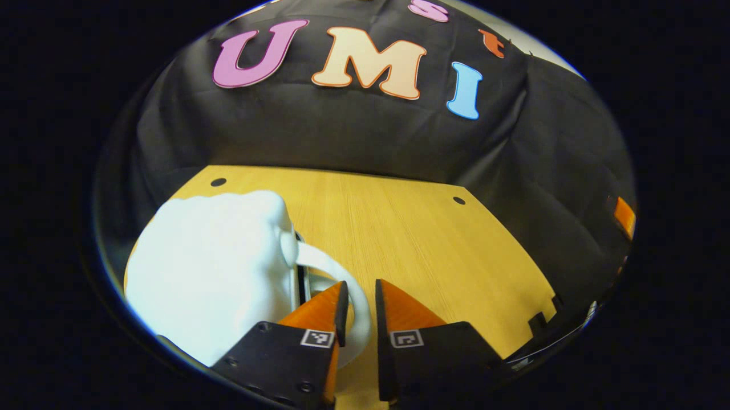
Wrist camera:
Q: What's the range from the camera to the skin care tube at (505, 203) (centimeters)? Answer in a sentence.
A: I don't see the skin care tube anywhere in the frame.
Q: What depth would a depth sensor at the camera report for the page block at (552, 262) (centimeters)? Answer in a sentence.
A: This photo doesn't show any page block.
